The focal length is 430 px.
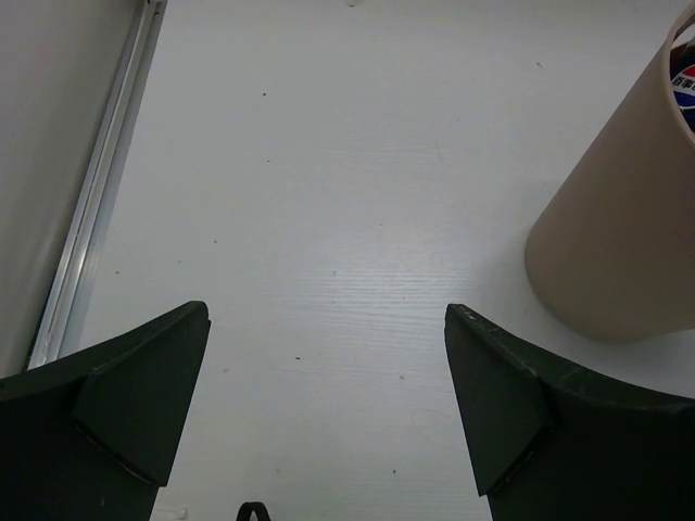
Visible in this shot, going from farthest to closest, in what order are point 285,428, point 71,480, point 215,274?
point 215,274
point 285,428
point 71,480

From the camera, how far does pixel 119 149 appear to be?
532 mm

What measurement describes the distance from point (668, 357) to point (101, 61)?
0.762 metres

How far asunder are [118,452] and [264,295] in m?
0.350

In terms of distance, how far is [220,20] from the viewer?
0.588 metres

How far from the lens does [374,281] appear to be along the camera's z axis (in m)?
0.443

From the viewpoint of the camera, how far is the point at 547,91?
1.718 ft

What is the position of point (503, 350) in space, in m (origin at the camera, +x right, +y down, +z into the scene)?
(0.038, 0.020, 0.098)

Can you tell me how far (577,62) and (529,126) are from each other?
0.126m

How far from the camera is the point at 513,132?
503mm

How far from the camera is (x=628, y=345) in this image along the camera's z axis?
41.0cm

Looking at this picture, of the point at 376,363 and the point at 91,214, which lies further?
the point at 91,214

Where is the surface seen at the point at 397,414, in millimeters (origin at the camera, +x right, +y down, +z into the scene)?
(55, 139, 396)

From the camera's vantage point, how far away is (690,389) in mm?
393

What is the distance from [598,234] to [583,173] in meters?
0.049

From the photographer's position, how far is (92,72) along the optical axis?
1.860 feet

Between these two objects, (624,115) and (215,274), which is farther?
(215,274)
